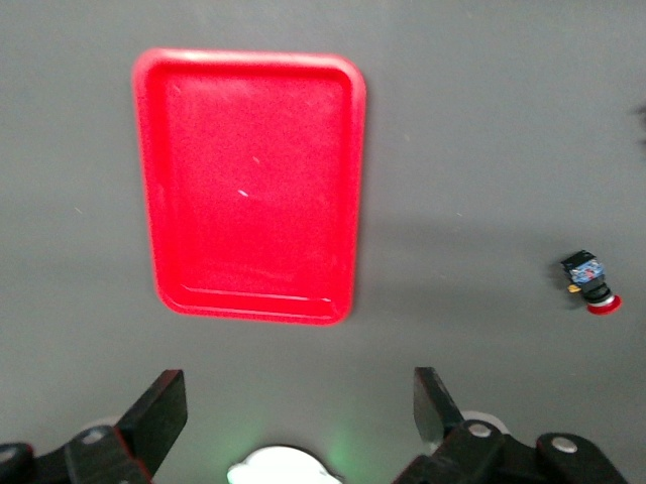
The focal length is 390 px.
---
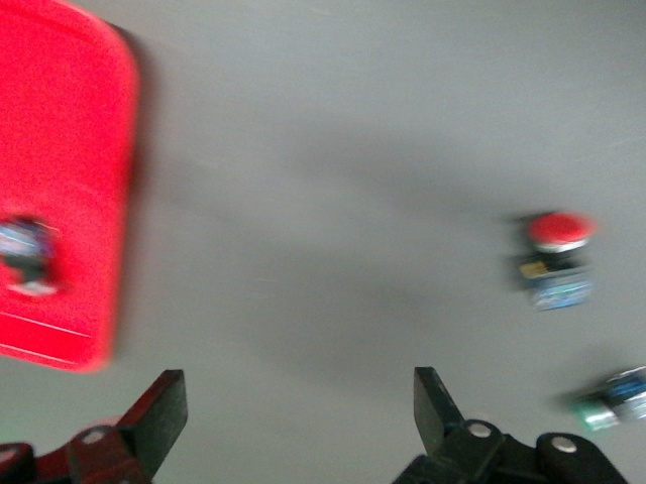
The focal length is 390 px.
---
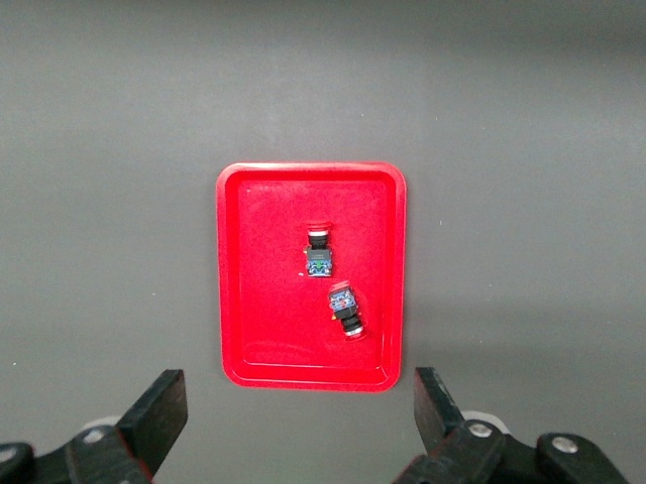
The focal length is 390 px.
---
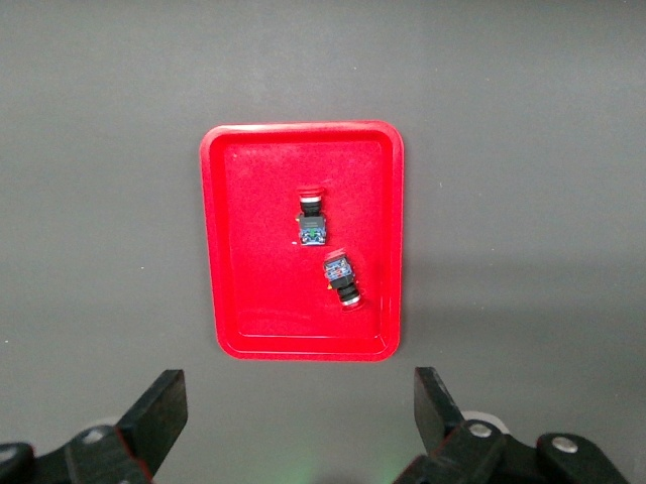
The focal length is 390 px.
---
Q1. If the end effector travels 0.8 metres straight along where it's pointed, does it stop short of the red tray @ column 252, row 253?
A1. Nope.

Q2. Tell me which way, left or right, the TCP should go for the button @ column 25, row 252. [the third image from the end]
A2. Left.

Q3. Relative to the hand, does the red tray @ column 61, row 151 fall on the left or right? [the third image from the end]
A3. Left.

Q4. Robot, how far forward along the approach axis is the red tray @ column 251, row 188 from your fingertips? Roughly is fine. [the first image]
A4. 0.35 metres.

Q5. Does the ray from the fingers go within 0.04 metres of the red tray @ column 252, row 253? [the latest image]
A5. Nope.

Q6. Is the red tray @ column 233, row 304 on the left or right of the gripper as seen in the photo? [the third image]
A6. Left.

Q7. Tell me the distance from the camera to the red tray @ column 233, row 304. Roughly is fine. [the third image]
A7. 0.59 metres.

